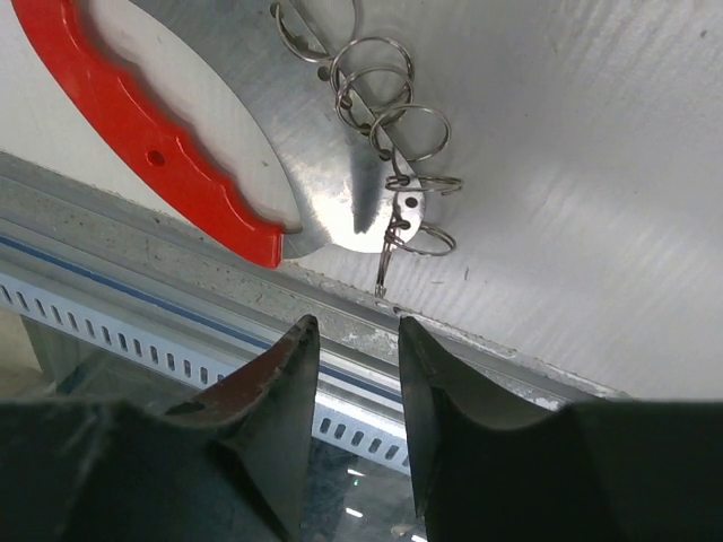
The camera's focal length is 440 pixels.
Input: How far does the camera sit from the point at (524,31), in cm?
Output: 11.4
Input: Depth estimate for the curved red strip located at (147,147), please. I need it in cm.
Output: 15.6
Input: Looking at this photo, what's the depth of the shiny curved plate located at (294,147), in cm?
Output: 15.1
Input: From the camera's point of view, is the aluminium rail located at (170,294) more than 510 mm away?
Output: Nope
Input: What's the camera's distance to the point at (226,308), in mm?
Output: 217
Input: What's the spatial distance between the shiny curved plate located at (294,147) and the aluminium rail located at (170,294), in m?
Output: 0.116
